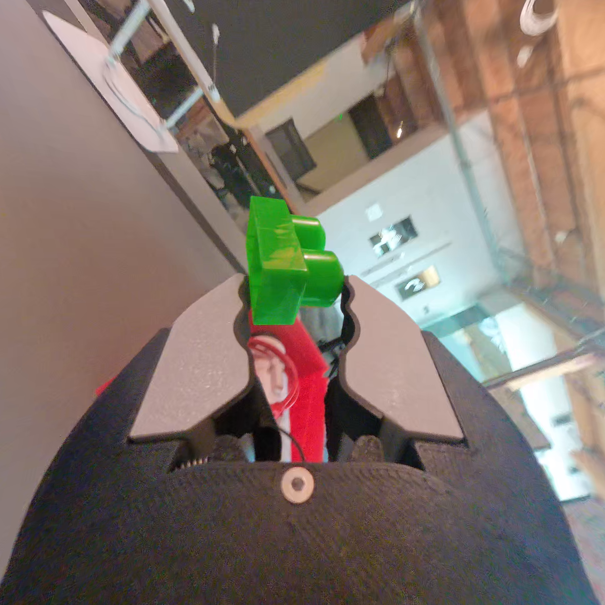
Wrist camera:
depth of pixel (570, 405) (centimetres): 503.4
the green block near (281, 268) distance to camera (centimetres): 10.7
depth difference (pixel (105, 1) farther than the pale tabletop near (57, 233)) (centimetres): 197.2
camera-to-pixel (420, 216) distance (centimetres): 473.3
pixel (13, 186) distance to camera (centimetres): 25.1
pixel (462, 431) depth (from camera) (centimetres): 6.5
